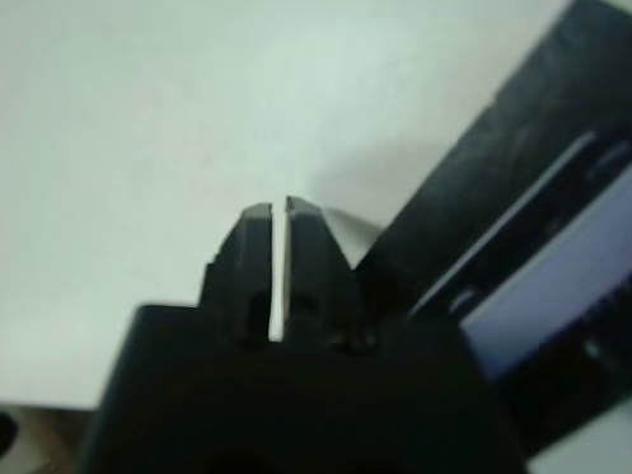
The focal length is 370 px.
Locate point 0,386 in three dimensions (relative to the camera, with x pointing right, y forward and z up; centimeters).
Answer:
(-28.2, 30.3, -13.5)

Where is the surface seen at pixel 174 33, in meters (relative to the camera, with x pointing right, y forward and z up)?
(-0.056, 0.145, 0.081)

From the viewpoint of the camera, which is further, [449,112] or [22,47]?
[22,47]

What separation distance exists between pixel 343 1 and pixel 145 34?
0.092 metres

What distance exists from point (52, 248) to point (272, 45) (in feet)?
0.619

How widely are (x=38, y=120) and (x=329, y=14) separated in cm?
18.9

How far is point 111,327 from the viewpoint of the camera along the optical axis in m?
0.196

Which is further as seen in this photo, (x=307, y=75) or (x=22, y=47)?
(x=22, y=47)

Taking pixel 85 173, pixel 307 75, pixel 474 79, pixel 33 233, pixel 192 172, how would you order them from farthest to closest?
pixel 33 233 > pixel 85 173 > pixel 192 172 > pixel 307 75 > pixel 474 79

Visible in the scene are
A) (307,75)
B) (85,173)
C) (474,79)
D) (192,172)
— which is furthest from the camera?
(85,173)

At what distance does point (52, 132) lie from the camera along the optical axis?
0.651ft

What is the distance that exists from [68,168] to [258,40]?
139 millimetres

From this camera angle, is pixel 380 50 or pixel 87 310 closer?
pixel 380 50

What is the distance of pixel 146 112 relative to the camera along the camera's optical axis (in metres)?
0.159

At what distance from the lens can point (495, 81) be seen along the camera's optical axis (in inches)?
3.78

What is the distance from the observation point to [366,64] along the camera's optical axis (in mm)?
110

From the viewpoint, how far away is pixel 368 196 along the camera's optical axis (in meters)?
0.115

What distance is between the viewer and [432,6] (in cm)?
10.0

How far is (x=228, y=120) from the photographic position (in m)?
0.137

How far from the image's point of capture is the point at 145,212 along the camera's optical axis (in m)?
0.168

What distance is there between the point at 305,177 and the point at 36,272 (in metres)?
0.219

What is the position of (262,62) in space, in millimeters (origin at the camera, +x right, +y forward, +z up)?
(-18, 127, 59)
